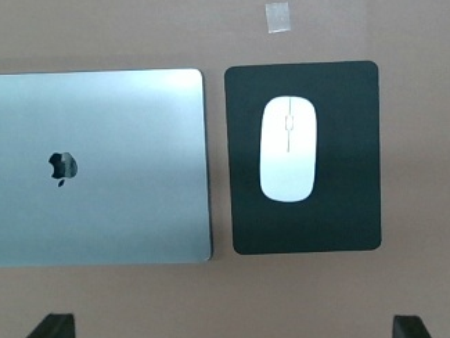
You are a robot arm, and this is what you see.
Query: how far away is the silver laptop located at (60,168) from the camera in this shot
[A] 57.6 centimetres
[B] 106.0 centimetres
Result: [A]
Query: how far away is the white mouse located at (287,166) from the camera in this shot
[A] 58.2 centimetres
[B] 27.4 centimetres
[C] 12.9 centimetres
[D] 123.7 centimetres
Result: [A]
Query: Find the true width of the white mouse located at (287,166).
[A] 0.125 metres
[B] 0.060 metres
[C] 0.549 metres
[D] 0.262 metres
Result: [B]
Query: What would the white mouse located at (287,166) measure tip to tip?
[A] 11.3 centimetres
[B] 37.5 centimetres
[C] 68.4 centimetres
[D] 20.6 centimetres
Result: [A]
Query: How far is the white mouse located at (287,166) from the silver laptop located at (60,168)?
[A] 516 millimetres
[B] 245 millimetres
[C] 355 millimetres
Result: [B]
